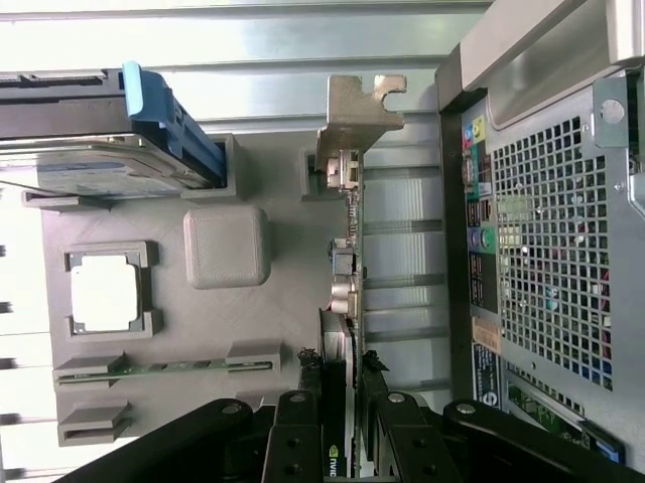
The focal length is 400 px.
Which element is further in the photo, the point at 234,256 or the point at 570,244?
the point at 570,244

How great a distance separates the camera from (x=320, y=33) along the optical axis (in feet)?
0.931

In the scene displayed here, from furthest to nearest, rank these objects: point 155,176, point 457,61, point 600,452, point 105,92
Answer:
point 457,61, point 155,176, point 600,452, point 105,92

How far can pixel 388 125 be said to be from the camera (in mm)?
120

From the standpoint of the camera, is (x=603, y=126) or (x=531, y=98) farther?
(x=531, y=98)

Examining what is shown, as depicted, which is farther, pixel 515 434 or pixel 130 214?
pixel 130 214

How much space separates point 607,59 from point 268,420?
0.540ft

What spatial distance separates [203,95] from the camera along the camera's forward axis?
0.282 m

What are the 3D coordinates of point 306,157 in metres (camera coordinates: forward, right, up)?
(0.243, -0.009, 0.054)

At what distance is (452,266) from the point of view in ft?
0.910

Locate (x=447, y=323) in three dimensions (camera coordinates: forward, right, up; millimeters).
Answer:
(284, 91, -56)

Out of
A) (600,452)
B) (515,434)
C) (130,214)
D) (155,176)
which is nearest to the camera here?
(515,434)

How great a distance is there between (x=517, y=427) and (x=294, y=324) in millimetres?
204

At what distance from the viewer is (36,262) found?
27.8cm

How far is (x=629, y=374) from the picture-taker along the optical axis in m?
0.144

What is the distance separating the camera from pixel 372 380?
0.129 metres

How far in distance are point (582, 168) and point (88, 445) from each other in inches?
12.70

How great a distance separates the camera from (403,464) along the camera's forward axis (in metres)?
0.076

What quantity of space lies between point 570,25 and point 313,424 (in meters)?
0.184

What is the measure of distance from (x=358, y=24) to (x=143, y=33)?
0.153 metres

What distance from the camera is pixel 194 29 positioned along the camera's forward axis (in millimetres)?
280

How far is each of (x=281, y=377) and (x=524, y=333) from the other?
0.528 feet

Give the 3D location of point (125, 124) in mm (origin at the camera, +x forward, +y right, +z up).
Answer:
(127, -63, 39)
